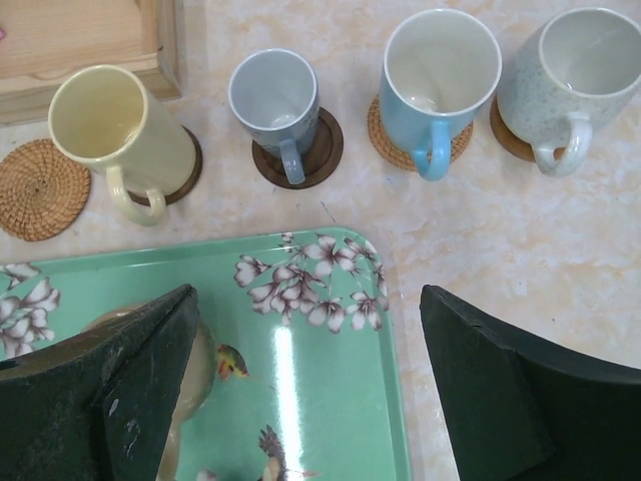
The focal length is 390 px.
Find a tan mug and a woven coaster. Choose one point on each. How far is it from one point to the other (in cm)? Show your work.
Tan mug: pixel (110, 125), depth ≈ 35.4 cm
Woven coaster: pixel (45, 187), depth ≈ 39.5 cm
Difference across the image ≈ 10.2 cm
Depth difference = 39.5 - 35.4 = 4.1 cm
Straight-line distance = √(difference across the image² + depth difference²) = √(10.2² + 4.1²) = 11.0 cm
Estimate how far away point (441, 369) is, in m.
0.127
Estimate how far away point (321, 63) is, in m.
0.402
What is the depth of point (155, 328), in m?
0.111
